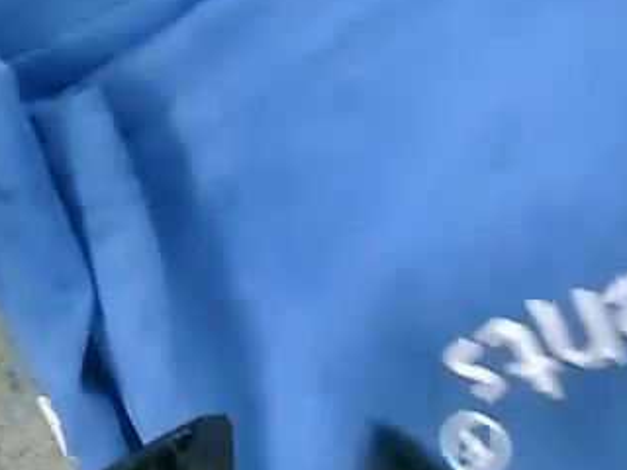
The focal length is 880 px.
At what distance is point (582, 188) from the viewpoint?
0.180 meters

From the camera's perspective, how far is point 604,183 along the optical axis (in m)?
0.180

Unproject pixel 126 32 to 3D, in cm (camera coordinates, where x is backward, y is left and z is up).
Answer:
(-15.8, 3.3, 3.6)

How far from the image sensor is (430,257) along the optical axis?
17.2cm

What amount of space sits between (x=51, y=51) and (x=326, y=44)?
49mm

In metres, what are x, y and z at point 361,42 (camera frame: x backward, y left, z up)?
(-0.166, -0.009, 0.035)

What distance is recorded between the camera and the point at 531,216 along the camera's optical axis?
17.8 centimetres

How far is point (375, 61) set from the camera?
16.7 centimetres

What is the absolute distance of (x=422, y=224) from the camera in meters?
0.171

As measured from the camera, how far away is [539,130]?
0.581 feet

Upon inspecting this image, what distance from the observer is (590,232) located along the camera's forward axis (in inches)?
7.13

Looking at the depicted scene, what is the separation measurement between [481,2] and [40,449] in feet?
0.438

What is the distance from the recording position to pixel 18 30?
0.157 metres

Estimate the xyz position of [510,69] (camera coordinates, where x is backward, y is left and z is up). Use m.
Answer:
(-0.174, -0.038, 0.032)
